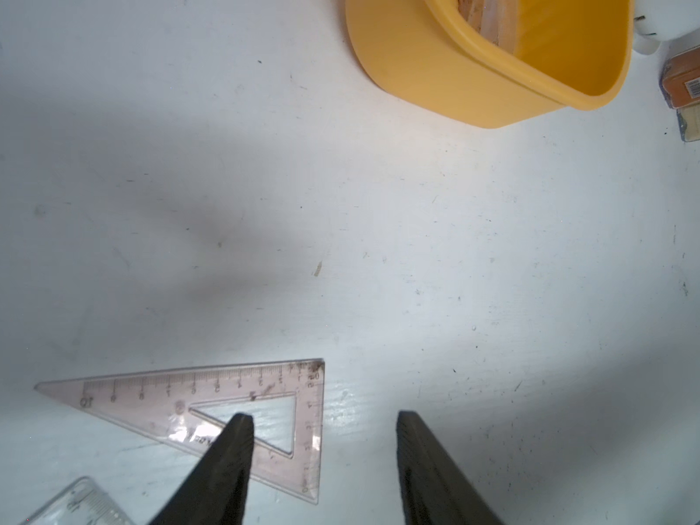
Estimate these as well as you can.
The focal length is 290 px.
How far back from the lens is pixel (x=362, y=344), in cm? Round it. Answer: 17
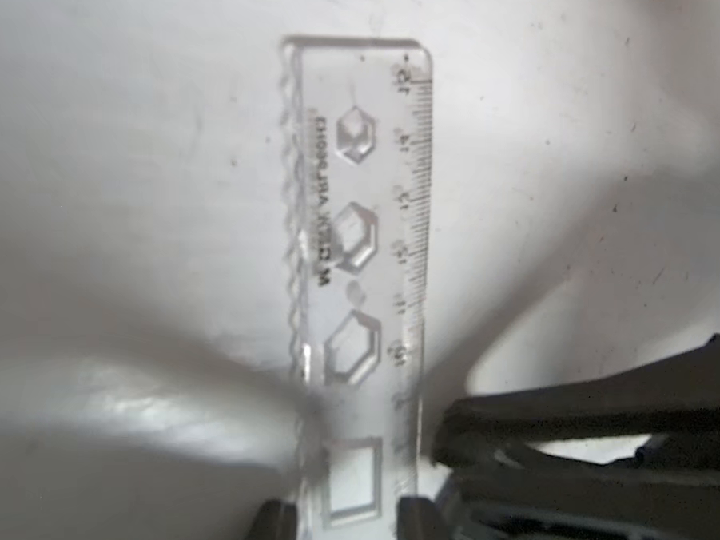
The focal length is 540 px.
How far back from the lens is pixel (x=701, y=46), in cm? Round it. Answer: 17
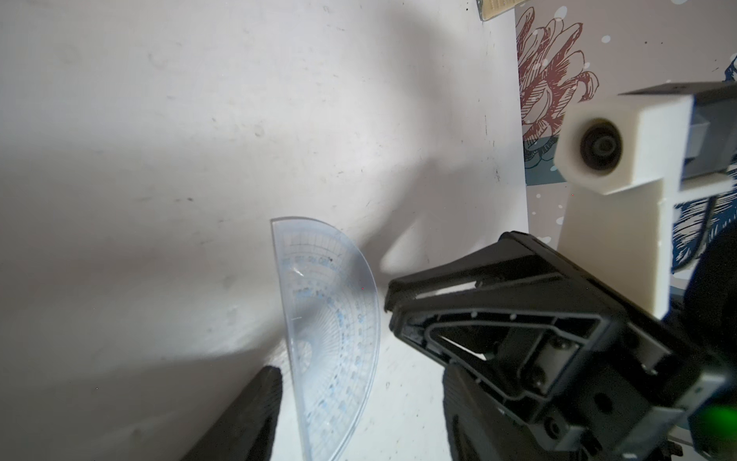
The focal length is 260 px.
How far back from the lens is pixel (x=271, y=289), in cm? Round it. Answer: 10
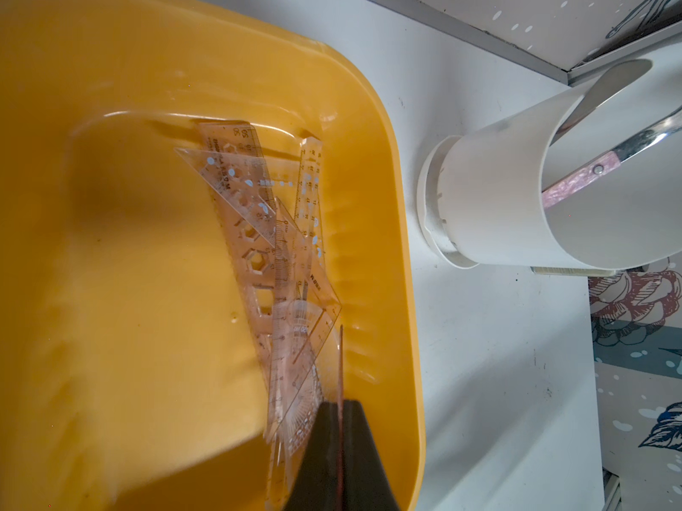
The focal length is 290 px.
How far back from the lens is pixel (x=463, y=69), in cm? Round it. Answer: 31
